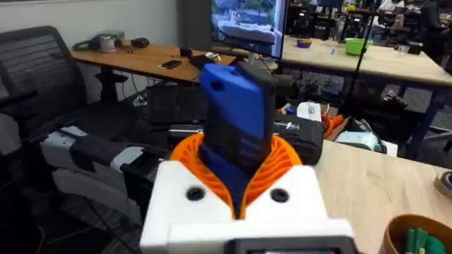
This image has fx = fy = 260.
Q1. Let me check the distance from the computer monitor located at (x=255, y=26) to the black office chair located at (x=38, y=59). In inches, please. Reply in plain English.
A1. About 51.5 in.

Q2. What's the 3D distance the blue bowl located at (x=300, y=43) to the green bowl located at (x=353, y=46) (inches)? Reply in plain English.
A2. Best guess: 17.9 in.

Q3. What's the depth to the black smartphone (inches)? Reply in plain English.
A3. The black smartphone sits about 66.7 in away.

